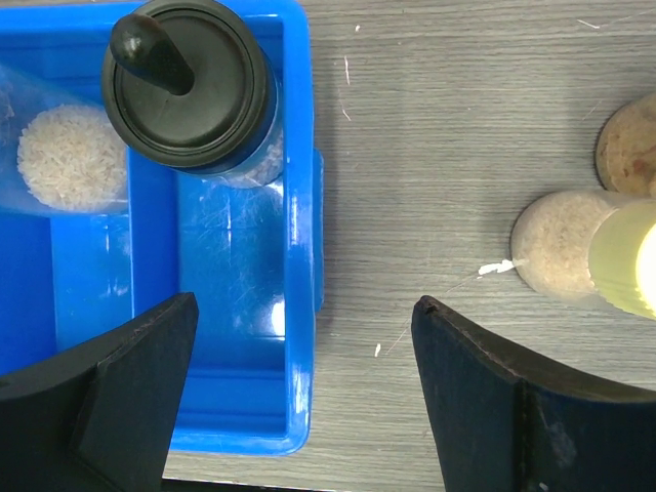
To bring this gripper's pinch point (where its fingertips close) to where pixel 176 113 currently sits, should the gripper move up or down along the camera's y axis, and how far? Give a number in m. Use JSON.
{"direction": "up", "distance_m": 0.067}

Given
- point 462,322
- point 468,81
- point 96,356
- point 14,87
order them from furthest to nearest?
point 468,81 > point 14,87 > point 462,322 > point 96,356

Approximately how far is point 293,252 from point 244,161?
0.04 metres

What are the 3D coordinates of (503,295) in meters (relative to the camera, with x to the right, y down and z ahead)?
(0.106, 0.030, 0.272)

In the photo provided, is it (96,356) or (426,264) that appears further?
(426,264)

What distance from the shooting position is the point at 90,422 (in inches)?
3.09

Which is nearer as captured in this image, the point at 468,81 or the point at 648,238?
the point at 648,238

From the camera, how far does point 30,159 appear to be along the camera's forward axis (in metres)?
0.17

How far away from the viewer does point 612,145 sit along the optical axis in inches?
9.73

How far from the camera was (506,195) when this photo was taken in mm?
267

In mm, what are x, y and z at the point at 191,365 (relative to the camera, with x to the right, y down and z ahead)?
(-87, 76, 278)

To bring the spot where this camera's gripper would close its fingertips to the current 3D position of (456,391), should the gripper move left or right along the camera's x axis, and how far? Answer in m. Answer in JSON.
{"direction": "right", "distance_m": 0.040}

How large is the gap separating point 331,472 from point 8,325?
0.21m

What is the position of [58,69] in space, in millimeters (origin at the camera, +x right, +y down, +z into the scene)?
(-142, -94, 228)

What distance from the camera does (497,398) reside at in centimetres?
8.4

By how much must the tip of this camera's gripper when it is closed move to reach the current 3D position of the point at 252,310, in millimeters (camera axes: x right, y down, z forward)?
(-38, 20, 127)

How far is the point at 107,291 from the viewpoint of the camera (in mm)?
278

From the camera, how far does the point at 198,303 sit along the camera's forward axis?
0.910 ft

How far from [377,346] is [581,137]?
172 mm

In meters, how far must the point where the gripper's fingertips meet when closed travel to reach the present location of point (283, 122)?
0.08

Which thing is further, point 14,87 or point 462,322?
point 14,87

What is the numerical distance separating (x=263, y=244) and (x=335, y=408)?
0.11m

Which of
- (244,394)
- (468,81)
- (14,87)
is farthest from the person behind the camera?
(468,81)

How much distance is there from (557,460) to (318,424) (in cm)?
23.8

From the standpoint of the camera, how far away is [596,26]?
25.8 centimetres

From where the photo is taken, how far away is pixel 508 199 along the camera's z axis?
26.7 centimetres

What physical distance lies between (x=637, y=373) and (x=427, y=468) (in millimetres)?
139
